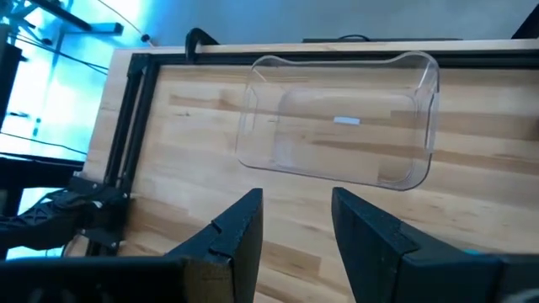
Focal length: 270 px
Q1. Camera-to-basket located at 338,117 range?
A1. 45.8 cm

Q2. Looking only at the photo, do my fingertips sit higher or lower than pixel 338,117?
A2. lower

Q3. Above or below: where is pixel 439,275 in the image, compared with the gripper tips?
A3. below

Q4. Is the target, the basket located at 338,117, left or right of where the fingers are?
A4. right

